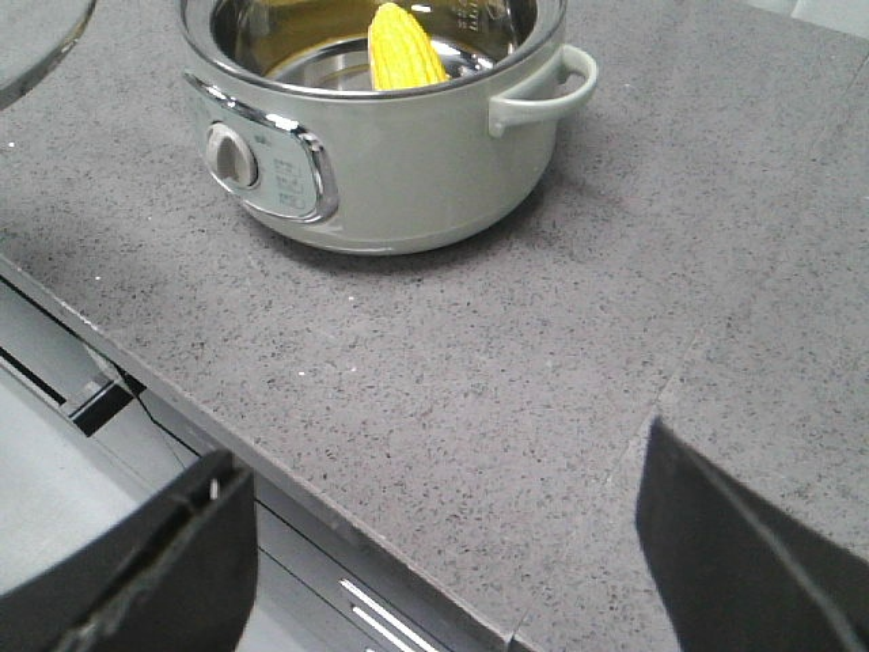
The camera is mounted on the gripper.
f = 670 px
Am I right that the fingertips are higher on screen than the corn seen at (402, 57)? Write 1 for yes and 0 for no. 0
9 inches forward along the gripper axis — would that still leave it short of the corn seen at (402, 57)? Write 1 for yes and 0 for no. 1
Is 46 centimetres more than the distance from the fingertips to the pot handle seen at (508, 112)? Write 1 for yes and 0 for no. 1
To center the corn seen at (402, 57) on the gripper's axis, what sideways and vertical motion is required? Left: 0.024 metres, up: 0.071 metres
